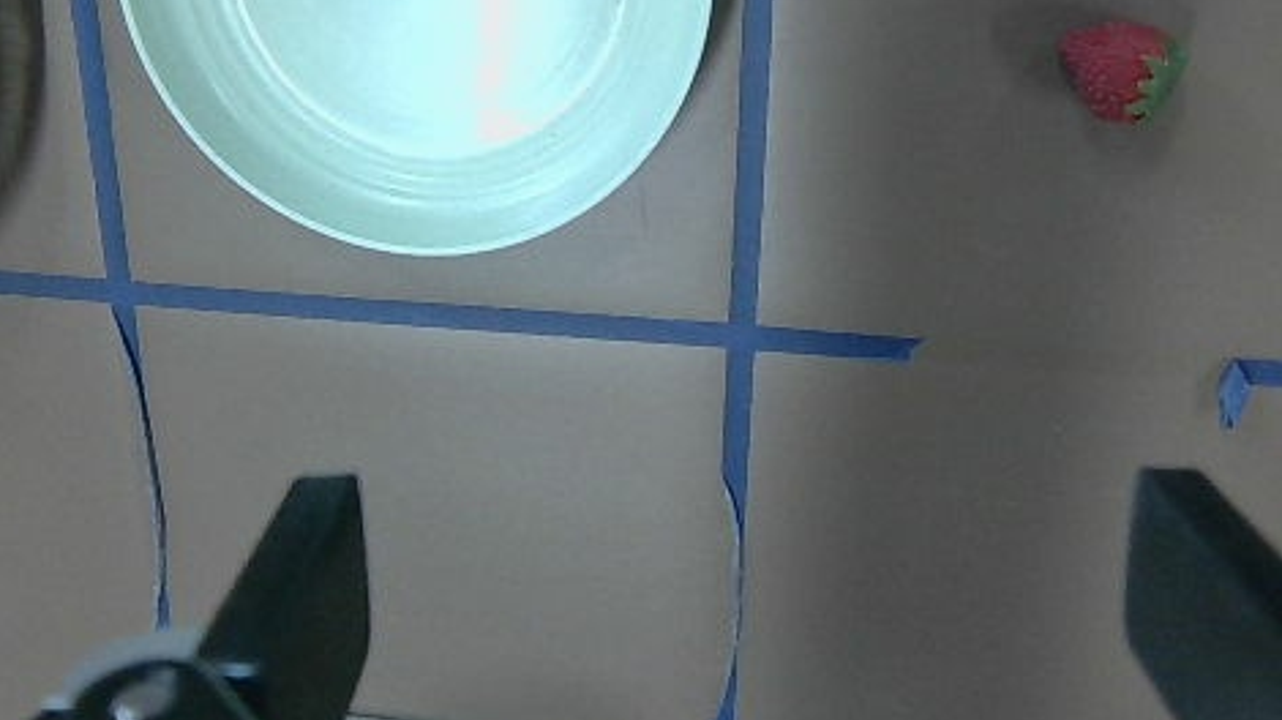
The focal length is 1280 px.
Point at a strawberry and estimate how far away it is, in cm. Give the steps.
Pixel: (1125, 66)
Opposite edges: (1067, 72), (1179, 72)
Size in pixels = 1179 - 1067 = 112 px
Physical size ≈ 3.2 cm
Depth = focal length × physical size / size in pixels = 1280 × 3.2 / 112 = 36.6 cm
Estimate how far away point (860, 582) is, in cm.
48.2
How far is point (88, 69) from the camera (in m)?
0.457
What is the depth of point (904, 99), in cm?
42.1
